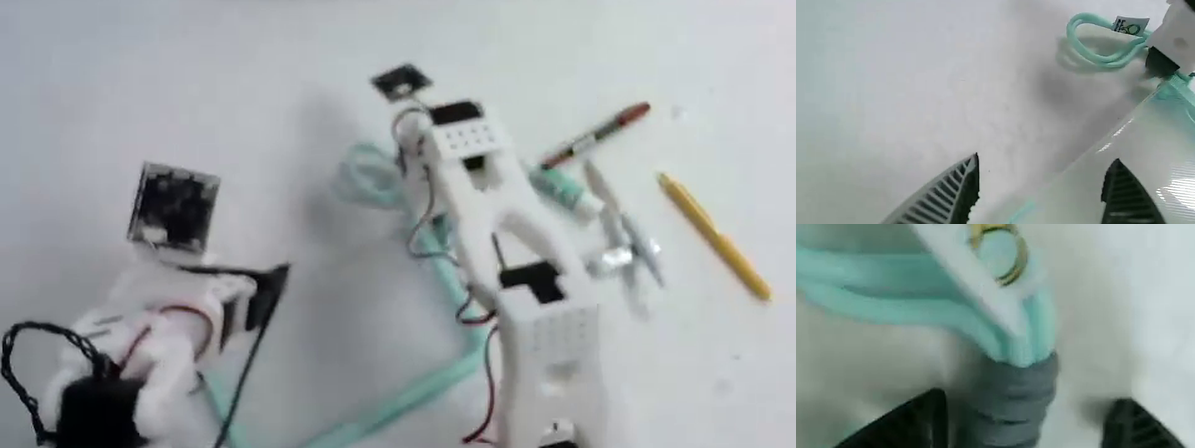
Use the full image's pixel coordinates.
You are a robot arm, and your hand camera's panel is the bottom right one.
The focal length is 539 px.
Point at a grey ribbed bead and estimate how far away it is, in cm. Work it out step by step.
Pixel: (1001, 420)
Opposite edges: (961, 409), (1040, 437)
Apparent size = √((1040 - 961)² + (437 - 409)²) = 84 px
Real size ≈ 2.0 cm
Depth = focal length · real size / apparent size = 539 · 2.0 / 84 = 12.8 cm
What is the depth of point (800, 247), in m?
0.118
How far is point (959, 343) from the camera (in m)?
0.131
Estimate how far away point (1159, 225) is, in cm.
11.9
